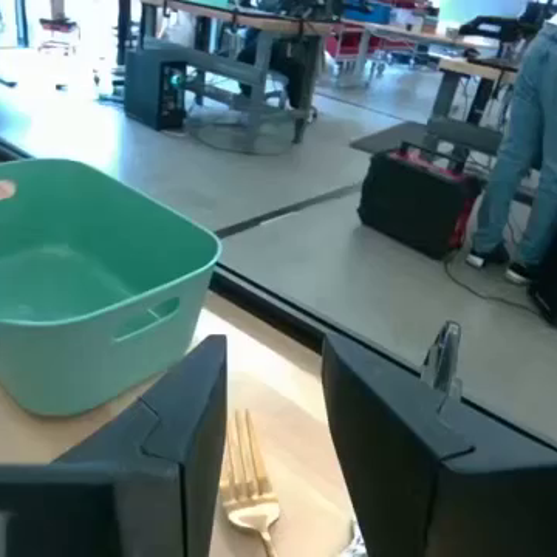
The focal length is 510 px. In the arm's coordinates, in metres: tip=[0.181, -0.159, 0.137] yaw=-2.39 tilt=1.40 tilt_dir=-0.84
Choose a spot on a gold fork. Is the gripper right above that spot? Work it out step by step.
Gold fork: pixel (245, 471)
Spot straight below the gripper: below the image
Gap right in the image ≈ 0.013 m
Gap up in the image ≈ 0.089 m
Image right, in the arm's axes = (cos(yaw), sin(yaw)) = (cos(-2.39), sin(-2.39)) = (-0.731, -0.683)
Image up, in the arm's axes = (-sin(yaw), cos(yaw)) = (0.683, -0.731)
Move = gap right × image right + gap up × image up = 0.013 × (-0.731, -0.683) + 0.089 × (0.683, -0.731) = (0.051, -0.074) m
Goal = tip + move = (0.181, -0.159) + (0.051, -0.074) = (0.232, -0.233) m
Length of the move = √(0.051² + (-0.074)²) = 0.090 m
Lined up (within 0.02 m)? 0.090 ≥ 0.02, so no
